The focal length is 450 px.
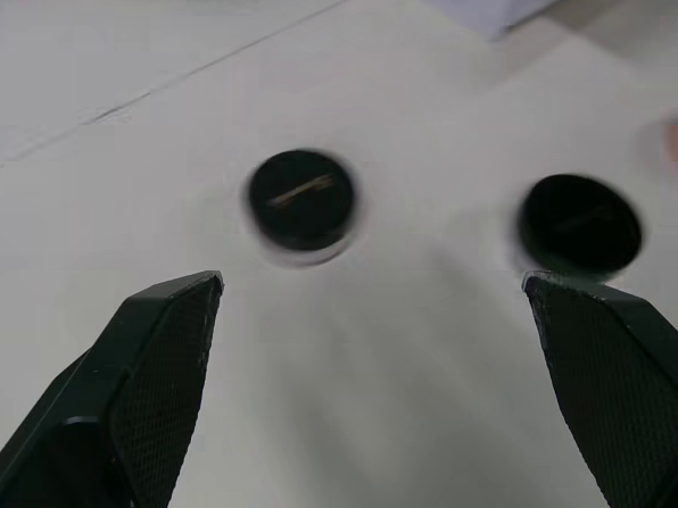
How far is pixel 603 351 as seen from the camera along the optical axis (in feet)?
0.245

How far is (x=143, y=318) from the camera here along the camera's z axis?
2.73 inches

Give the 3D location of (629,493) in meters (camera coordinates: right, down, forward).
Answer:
(0.044, 0.037, 0.068)

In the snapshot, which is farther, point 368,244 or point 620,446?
point 368,244

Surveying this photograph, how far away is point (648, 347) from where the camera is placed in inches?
2.60

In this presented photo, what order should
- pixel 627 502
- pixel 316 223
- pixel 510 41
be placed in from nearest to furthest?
pixel 627 502
pixel 316 223
pixel 510 41

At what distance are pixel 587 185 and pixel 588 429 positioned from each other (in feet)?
0.535

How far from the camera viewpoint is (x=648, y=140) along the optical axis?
26.1 centimetres

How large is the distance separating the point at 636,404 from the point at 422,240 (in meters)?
0.168

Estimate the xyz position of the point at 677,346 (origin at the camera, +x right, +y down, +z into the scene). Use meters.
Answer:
(0.050, 0.014, 0.066)

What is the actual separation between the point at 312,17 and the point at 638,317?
340 mm

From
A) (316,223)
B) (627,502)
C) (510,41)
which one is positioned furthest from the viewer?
(510,41)

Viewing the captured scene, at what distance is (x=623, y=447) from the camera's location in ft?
0.228

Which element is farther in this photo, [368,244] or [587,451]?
[368,244]

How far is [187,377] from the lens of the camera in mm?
79

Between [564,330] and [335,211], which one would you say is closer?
[564,330]

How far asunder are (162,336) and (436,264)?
171mm

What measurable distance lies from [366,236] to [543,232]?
8.5 cm

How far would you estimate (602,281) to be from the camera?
7.42 inches

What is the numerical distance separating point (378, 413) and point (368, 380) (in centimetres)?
1.5

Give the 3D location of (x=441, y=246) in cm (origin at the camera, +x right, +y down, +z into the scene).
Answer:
(5.2, -0.4, 22.9)

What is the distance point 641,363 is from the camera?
0.066 meters

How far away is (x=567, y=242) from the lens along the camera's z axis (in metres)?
0.195
